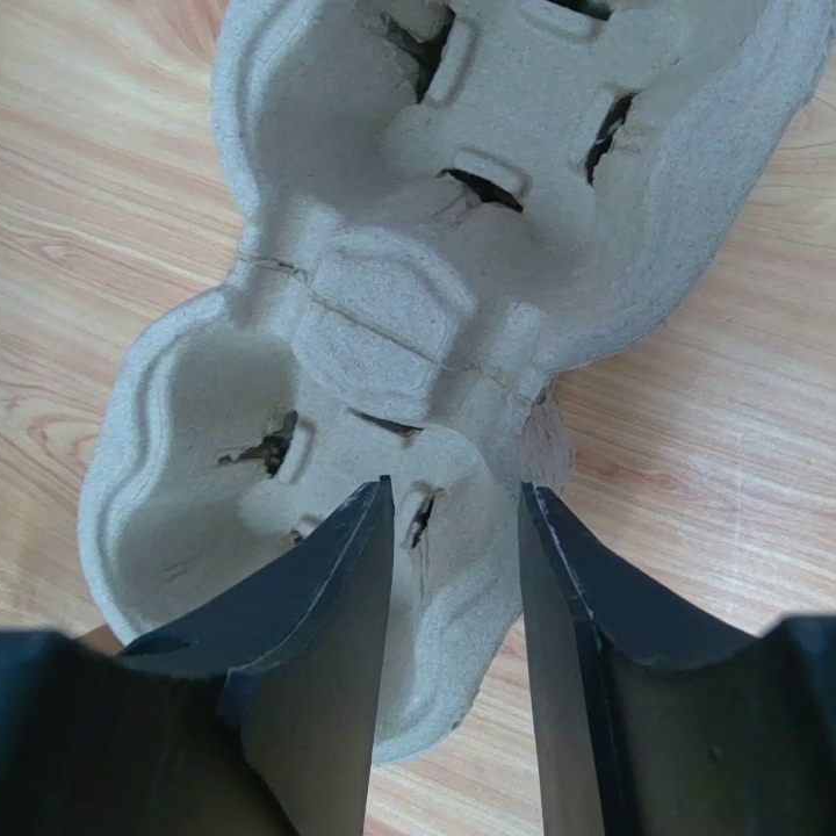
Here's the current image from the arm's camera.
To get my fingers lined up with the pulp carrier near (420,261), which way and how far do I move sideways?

0.6 cm to the left

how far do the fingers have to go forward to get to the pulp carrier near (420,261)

3.6 cm

